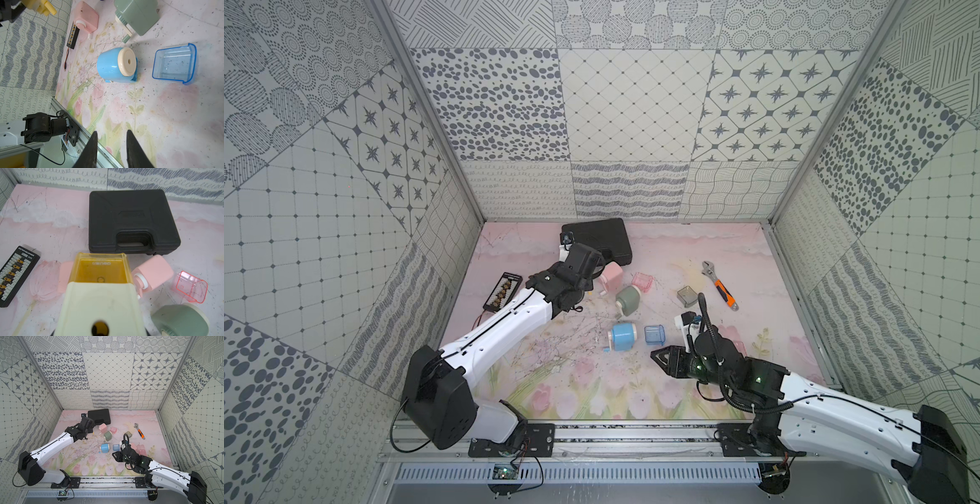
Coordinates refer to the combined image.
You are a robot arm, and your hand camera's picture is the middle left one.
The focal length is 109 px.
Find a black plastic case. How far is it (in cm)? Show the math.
Pixel: (131, 219)
Endpoints: (88, 221), (174, 222)
Size in pixels = √((174 - 88)² + (222 - 221)²) = 86 px
True size ≈ 22.7 cm
Distance = focal length · true size / size in pixels = 109 · 22.7 / 86 = 28.8 cm
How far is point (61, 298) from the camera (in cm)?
28.4
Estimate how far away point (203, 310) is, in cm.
26.9
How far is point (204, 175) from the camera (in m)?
0.35
